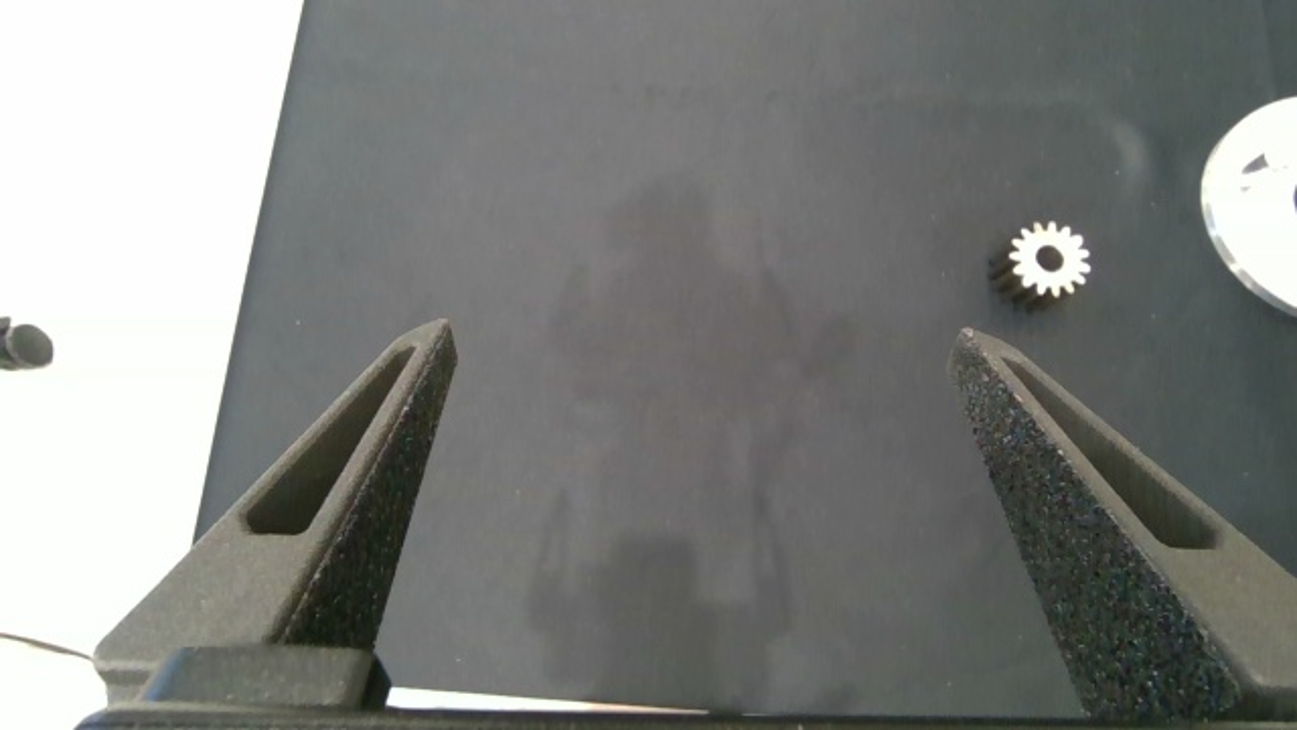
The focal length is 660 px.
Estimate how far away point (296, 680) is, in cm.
6.1
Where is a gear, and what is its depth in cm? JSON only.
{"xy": [1038, 272], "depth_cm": 34.6}
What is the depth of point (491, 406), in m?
0.362
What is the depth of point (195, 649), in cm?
6.3
